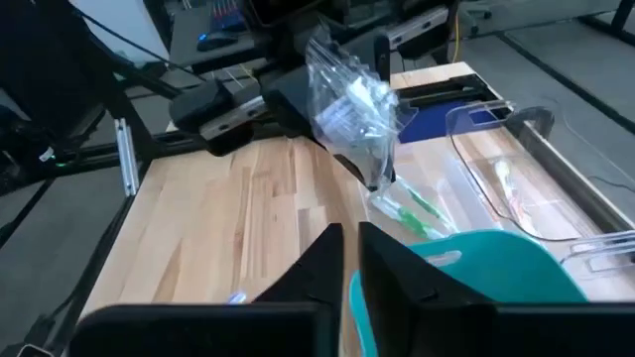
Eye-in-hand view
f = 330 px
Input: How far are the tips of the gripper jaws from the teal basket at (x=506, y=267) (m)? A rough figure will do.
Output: 0.28 metres
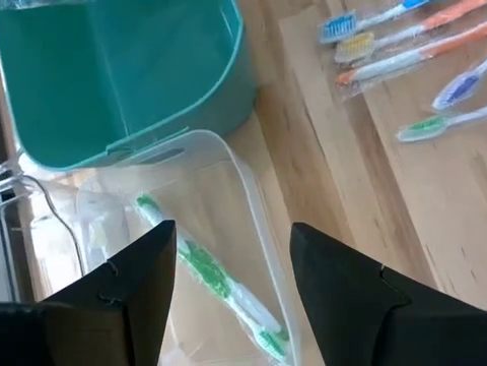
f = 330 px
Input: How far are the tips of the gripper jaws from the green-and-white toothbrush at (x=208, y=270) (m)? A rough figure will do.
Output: 0.21 metres
